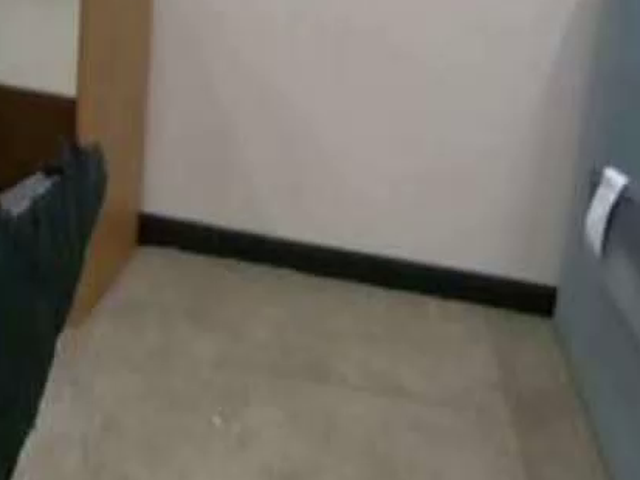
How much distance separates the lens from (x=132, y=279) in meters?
1.357

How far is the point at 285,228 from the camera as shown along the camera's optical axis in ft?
4.832

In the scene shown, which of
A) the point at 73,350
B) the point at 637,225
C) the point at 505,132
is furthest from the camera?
the point at 505,132

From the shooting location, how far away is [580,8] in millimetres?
1345

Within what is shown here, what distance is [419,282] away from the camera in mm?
1475

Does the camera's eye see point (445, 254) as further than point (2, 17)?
Yes

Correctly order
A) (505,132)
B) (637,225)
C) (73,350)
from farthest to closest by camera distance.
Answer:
(505,132)
(73,350)
(637,225)

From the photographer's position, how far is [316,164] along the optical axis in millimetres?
1444

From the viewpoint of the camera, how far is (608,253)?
1033mm

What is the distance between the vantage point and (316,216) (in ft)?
4.805

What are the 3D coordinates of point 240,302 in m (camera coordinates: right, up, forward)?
(-0.138, -0.081, 1.338)

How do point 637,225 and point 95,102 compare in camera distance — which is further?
point 95,102

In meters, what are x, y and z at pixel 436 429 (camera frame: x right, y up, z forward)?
(0.168, -0.204, 1.092)

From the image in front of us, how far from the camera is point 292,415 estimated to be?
3.521 feet

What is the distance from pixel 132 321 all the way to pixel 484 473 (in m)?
0.581

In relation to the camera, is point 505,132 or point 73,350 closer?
point 73,350

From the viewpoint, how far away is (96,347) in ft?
3.794

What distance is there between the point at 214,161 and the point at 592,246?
2.359 ft

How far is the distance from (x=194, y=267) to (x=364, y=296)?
1.068 ft

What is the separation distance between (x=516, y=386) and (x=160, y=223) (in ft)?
2.338

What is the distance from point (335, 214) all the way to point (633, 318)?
25.73 inches

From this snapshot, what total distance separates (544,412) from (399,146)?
0.467m

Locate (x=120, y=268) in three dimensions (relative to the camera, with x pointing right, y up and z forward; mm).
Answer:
(-357, -37, 1366)
